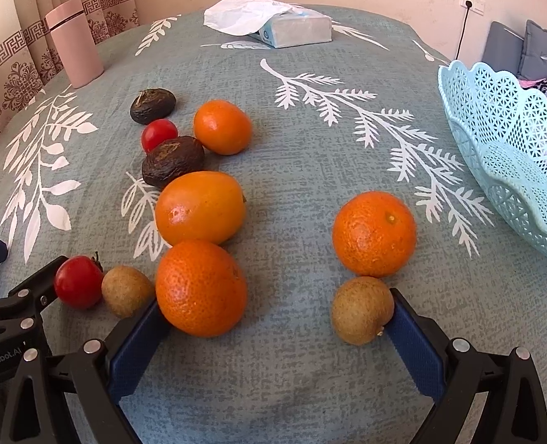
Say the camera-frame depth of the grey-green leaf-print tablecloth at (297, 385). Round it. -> 3 inches
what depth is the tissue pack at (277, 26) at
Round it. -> 10 inches
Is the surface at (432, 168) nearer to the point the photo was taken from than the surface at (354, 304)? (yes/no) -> No
